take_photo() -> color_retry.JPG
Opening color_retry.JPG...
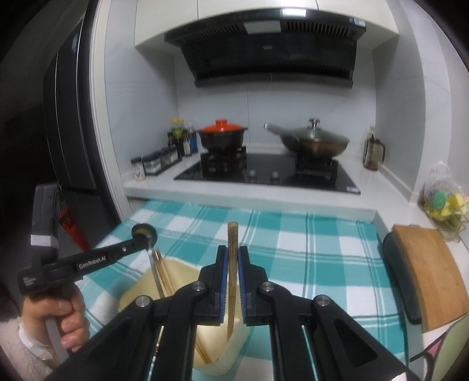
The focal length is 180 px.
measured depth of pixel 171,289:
25cm.
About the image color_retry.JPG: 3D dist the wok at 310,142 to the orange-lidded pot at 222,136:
37cm.
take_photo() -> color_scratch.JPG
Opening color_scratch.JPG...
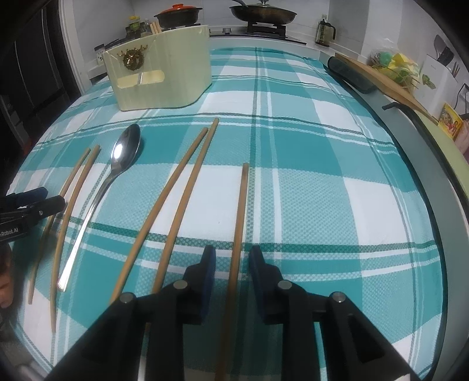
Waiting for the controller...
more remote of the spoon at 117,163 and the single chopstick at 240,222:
The spoon.
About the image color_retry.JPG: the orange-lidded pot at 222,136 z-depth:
75cm.
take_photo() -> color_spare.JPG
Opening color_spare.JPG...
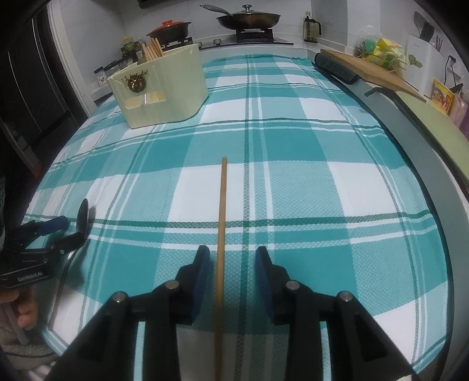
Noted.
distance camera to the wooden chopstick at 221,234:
16cm.
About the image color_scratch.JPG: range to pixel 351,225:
14cm.
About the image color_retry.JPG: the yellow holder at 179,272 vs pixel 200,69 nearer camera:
The yellow holder at 179,272.
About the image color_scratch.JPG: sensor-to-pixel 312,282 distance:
11cm.
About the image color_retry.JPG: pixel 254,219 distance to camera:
55cm.
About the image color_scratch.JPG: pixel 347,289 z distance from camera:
11cm.
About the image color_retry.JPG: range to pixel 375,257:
35cm.
